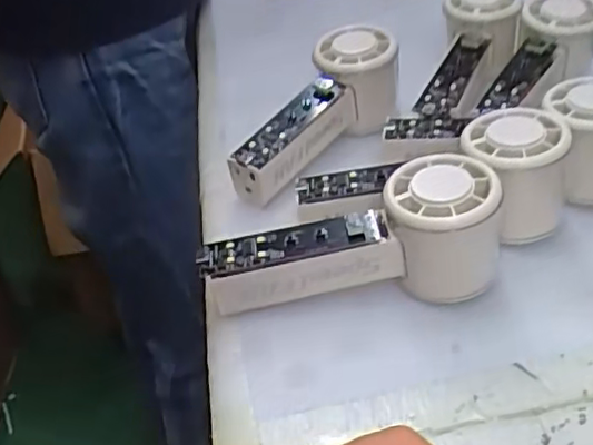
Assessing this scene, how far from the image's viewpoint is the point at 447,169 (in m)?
0.366

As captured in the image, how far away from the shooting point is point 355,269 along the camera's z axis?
0.367m

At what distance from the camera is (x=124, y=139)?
0.647 m

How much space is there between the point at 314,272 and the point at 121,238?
1.279 feet

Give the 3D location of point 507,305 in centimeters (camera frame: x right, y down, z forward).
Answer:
(10.9, 4.3, 36.5)

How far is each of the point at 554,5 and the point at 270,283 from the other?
324 mm

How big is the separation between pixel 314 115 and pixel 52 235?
787 mm

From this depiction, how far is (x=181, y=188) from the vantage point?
63.5 centimetres

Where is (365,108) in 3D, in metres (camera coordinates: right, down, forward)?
(0.048, -0.079, 0.495)

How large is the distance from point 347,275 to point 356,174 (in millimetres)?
70

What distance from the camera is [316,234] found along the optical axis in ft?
1.203

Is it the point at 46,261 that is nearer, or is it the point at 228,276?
the point at 228,276

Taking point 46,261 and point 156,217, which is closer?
point 156,217

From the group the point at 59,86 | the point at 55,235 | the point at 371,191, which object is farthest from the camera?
the point at 55,235

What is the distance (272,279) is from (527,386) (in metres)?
0.133

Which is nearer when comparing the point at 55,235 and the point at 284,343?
the point at 284,343

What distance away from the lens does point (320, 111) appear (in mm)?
473

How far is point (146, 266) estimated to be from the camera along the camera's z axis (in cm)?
72.1

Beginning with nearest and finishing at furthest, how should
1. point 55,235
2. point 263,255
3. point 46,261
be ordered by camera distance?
point 263,255 → point 55,235 → point 46,261

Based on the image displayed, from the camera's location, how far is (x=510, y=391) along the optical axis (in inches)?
12.92

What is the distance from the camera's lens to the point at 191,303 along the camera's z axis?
706 millimetres

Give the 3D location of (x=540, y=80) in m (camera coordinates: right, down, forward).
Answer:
(0.168, -0.098, 0.489)

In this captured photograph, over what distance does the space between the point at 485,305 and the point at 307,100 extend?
18.6 cm
